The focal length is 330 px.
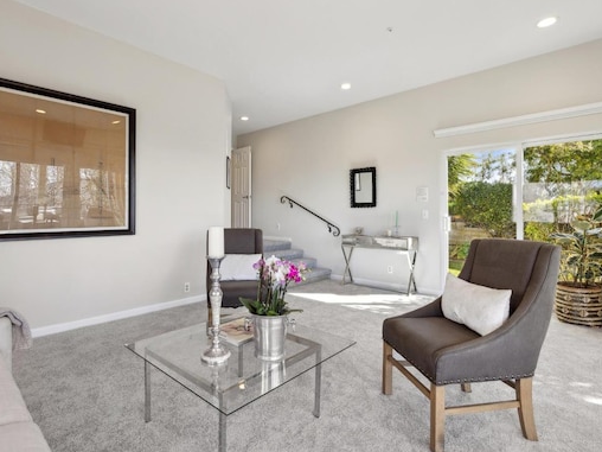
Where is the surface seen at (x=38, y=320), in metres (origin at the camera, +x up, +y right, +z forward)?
(-0.82, -2.27, 2.78)

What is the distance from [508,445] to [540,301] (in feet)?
2.25

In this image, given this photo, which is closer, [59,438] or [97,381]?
[59,438]

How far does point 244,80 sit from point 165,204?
74.9 inches

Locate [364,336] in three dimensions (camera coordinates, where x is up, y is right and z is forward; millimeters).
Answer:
(-975, 553, 3009)

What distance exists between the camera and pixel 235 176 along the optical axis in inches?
251

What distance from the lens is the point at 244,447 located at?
155 cm

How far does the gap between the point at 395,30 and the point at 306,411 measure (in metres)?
3.25

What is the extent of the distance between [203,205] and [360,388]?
277 centimetres

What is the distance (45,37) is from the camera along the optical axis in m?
2.75

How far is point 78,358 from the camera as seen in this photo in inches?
93.9

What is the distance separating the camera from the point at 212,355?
1581 mm

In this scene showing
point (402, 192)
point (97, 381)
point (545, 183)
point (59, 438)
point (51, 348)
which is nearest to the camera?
point (59, 438)

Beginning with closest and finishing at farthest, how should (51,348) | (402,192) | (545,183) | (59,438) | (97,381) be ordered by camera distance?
(59,438), (97,381), (51,348), (545,183), (402,192)

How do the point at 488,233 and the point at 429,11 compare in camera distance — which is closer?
the point at 429,11

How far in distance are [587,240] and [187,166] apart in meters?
4.15

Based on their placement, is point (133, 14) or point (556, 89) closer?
point (133, 14)

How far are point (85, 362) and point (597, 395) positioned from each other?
332 centimetres

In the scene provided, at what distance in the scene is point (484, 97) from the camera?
410 centimetres

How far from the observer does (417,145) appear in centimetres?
463

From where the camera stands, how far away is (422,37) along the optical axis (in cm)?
330

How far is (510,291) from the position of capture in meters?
1.79

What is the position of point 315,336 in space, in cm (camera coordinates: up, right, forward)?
(-64, 8, 196)
